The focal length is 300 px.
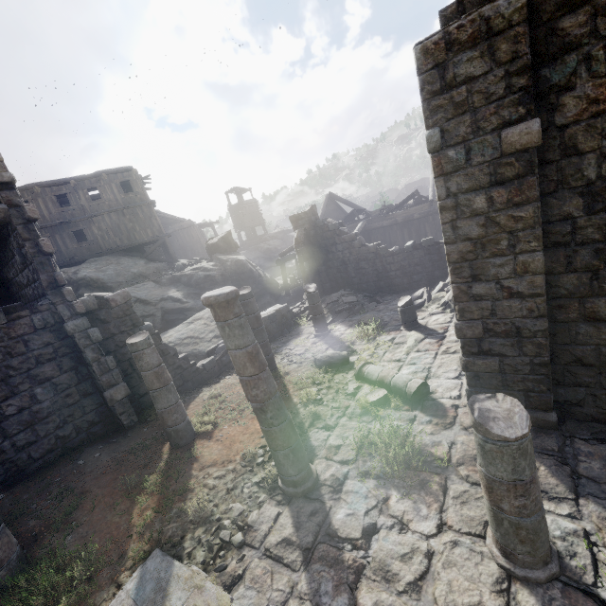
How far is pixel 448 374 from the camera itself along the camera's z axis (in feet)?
25.1

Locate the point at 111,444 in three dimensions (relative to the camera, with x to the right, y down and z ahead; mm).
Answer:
(-5045, 3725, 7973)

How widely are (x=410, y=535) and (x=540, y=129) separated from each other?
5.81 metres

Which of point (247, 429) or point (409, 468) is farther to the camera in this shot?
point (247, 429)

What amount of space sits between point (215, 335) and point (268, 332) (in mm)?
2718

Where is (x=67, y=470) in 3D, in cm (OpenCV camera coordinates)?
(-561, 398, 722)

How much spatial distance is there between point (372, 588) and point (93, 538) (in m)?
4.92

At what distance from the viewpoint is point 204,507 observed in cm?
544

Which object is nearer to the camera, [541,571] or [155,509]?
[541,571]

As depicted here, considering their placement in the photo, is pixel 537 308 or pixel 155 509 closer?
pixel 537 308

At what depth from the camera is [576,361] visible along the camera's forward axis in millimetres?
5066

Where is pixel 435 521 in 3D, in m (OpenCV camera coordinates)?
(1.93, 3.19, 4.43)

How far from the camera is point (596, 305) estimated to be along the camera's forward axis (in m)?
4.62

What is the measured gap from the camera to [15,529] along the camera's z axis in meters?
5.70

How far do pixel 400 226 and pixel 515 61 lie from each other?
17.9m

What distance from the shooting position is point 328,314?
585 inches

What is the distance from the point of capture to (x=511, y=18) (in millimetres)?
3705

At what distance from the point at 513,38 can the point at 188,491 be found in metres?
8.88

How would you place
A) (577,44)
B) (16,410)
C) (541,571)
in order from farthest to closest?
(16,410), (577,44), (541,571)

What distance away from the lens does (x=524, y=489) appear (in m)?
3.20

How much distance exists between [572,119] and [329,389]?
733 centimetres

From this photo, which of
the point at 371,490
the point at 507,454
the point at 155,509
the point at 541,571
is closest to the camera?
the point at 507,454

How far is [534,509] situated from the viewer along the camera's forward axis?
3273 mm
